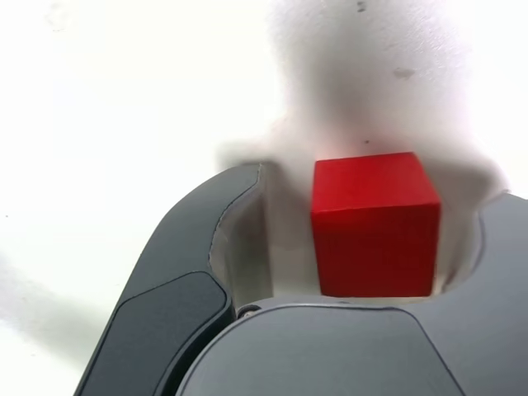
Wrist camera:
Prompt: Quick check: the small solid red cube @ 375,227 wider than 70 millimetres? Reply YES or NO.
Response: NO

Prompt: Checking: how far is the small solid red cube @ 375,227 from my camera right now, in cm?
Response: 10.5 centimetres

